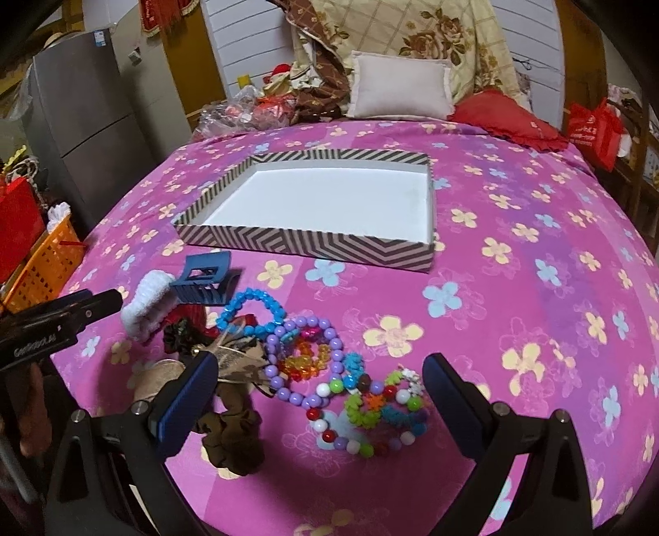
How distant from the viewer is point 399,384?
16.0 centimetres

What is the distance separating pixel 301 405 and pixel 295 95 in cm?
109.0

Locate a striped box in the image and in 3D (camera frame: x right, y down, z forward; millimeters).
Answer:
[304,245], at (-13, -37, 253)

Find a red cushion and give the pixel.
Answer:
(506, 119)

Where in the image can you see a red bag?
(592,132)

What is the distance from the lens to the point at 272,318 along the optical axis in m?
0.224

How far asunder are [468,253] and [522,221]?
13.1 centimetres

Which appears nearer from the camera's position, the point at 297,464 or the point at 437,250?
the point at 297,464

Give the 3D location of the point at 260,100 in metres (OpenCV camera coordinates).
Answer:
(-0.245, -0.776, 0.856)

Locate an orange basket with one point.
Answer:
[45, 264]

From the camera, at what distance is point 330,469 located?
0.433 ft

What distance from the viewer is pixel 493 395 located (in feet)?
0.455

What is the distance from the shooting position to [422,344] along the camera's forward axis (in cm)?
18.1

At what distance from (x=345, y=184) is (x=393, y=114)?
65.0 cm

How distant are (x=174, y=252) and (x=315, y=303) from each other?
0.247 metres

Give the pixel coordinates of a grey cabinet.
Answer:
[90,124]

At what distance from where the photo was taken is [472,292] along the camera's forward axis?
0.661ft

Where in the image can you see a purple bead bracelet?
(303,360)

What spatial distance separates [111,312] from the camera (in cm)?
15.1

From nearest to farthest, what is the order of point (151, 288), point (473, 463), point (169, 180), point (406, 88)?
point (473, 463) → point (151, 288) → point (169, 180) → point (406, 88)

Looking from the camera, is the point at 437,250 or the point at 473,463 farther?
the point at 437,250

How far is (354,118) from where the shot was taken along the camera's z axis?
0.811 metres

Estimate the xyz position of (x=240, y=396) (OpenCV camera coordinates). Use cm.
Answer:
(-5.6, 8.3, 16.6)
